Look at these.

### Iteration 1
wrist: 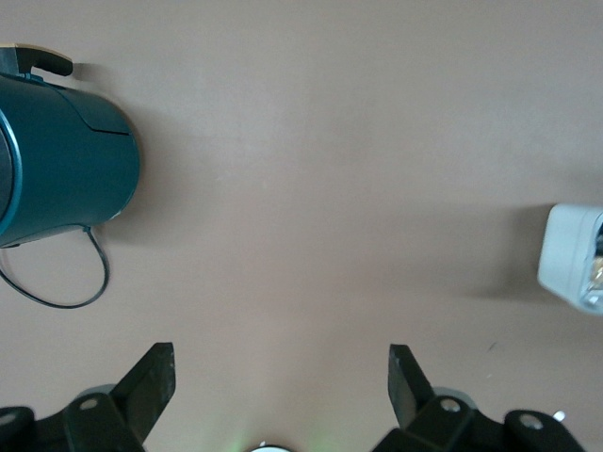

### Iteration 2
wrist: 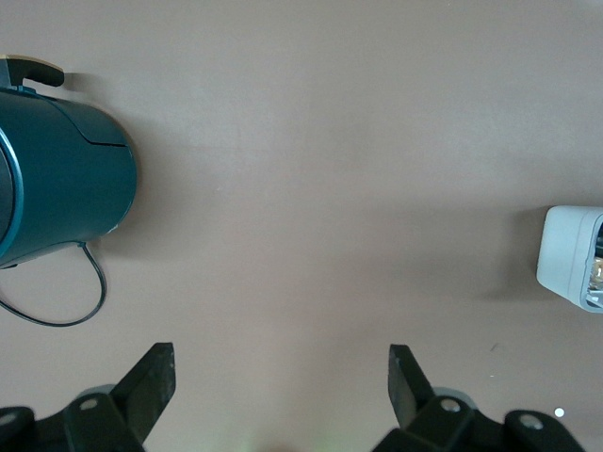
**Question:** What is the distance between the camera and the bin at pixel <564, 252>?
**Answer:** Approximately 55.8cm

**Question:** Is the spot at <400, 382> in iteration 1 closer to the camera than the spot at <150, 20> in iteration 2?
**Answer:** Yes

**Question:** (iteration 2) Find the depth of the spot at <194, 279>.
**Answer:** Approximately 65.0cm

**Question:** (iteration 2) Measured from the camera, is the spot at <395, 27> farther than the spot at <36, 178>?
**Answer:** Yes

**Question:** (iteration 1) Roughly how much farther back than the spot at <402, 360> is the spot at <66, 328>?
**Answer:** Approximately 57.2cm

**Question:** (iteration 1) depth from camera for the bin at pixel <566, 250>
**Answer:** Approximately 54.1cm

